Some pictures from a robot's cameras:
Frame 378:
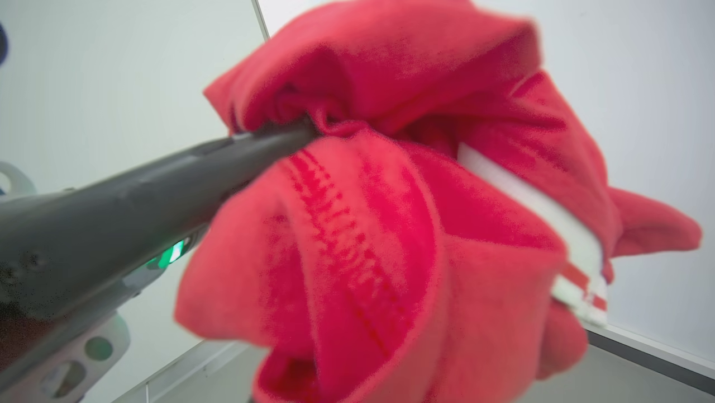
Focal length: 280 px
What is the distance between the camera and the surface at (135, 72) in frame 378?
about 57.4 centimeters
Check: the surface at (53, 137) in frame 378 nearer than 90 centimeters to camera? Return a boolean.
true
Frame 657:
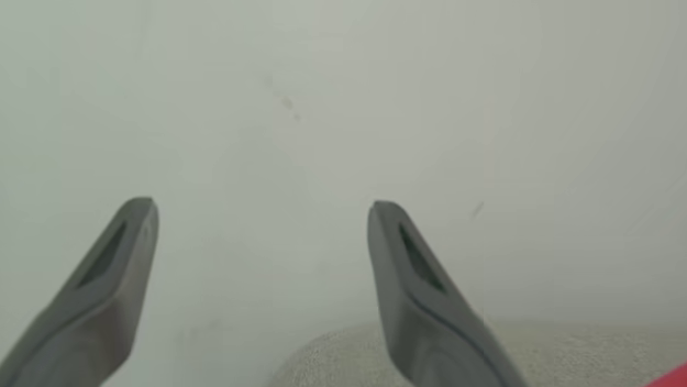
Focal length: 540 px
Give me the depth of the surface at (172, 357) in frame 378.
about 69.2 centimeters
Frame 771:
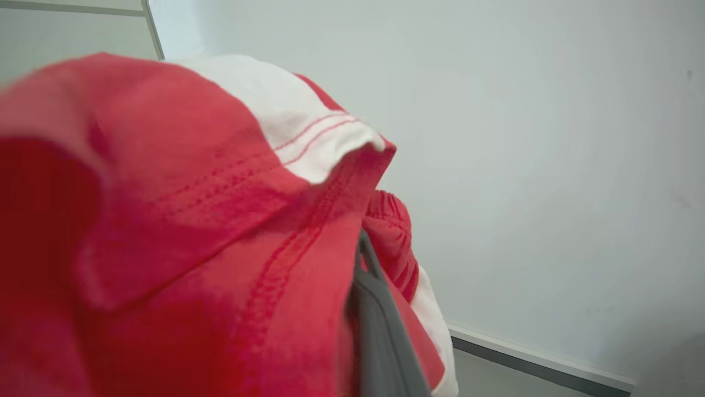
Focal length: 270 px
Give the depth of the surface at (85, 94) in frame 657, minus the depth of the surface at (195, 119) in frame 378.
-26.7 centimeters
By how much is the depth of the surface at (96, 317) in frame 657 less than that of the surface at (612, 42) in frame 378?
26.1 centimeters
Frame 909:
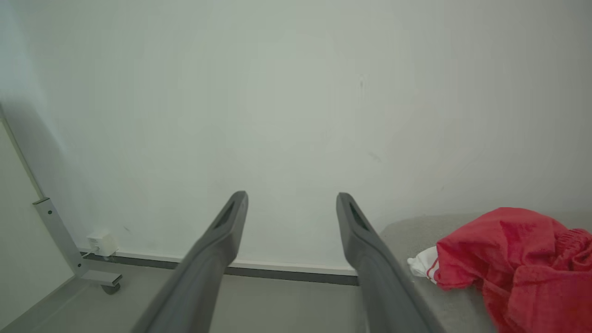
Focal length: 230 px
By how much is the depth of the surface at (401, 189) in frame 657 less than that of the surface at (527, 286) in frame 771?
8.7 centimeters
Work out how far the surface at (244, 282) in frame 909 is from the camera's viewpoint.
about 79.8 centimeters
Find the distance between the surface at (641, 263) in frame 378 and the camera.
about 43.3 centimeters
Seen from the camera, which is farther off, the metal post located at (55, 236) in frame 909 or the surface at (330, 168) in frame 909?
the metal post located at (55, 236) in frame 909
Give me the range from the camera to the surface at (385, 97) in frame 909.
about 49.4 centimeters
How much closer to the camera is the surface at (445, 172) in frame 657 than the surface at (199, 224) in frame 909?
34.1 centimeters
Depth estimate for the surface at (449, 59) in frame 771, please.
about 44.3 centimeters
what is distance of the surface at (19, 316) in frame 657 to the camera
about 45.3 centimeters
